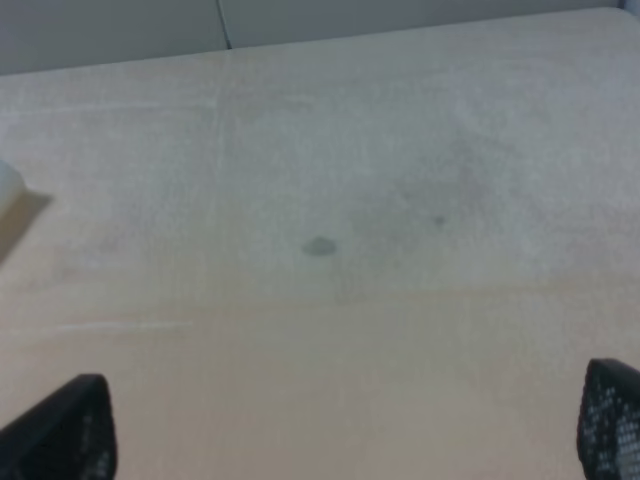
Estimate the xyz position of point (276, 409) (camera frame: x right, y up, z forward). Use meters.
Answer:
(-0.026, -0.104, 0.380)

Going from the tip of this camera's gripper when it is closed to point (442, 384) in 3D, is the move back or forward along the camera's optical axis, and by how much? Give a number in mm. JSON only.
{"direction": "forward", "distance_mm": 261}

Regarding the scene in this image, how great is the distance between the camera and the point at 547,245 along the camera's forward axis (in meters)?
0.45

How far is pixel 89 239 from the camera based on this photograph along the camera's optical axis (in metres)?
0.51

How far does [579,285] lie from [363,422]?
18.2 cm

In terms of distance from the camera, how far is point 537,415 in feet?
1.18

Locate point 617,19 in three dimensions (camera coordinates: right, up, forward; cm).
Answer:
(32.8, 24.5, 66.4)

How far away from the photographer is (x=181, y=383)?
40.1 centimetres

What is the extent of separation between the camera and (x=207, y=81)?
0.66 meters

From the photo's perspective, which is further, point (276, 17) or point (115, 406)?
point (276, 17)

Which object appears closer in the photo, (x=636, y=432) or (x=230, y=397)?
(x=636, y=432)

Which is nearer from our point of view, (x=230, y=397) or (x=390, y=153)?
(x=230, y=397)

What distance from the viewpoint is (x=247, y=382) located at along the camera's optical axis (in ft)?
1.30

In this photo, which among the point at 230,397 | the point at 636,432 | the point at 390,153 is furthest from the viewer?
the point at 390,153

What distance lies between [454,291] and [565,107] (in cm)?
25.0

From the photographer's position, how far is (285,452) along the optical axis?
36.1 cm

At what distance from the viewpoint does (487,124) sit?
0.56 m

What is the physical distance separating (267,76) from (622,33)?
38.0cm

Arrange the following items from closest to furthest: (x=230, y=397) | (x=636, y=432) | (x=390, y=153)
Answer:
1. (x=636, y=432)
2. (x=230, y=397)
3. (x=390, y=153)

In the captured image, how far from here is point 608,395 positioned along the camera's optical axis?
0.11 m

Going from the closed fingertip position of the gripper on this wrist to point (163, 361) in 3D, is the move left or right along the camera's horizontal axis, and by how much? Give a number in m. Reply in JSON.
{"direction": "left", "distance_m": 0.110}

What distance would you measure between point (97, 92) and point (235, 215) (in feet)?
0.89

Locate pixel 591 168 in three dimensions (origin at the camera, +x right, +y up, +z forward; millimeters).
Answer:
(228, 63, 506)

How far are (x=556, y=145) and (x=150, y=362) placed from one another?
15.03 inches

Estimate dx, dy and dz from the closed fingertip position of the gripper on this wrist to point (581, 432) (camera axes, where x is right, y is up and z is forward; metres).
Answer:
(0.048, -0.007, 0.002)

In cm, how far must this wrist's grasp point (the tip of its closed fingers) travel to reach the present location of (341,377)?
27.7

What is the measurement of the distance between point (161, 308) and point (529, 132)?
35.5 cm
